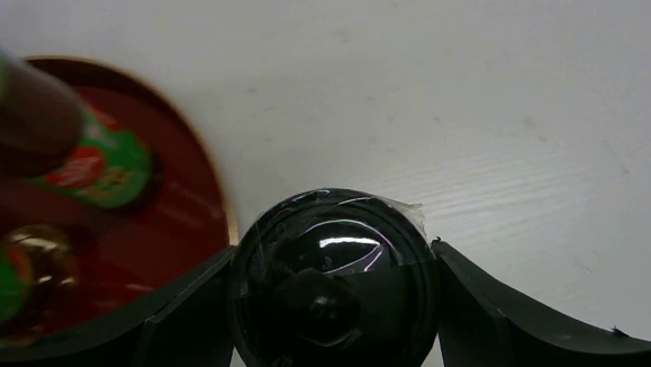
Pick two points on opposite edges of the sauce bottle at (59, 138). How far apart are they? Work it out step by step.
Actual size ≈ 4.8 cm
Opposite edges: (37, 184), (80, 99)
Size in pixels = sqrt((80 - 37)^2 + (184 - 99)^2) = 95 px
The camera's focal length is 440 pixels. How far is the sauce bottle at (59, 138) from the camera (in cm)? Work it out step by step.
Distance = focal length * actual size / size in pixels = 440 * 4.8 / 95 = 22.2 cm
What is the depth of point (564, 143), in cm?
28.7
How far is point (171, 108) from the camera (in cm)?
28.9
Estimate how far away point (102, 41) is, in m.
0.34
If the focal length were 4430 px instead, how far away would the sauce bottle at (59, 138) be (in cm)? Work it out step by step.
Distance = focal length * actual size / size in pixels = 4430 * 4.8 / 95 = 223.8 cm
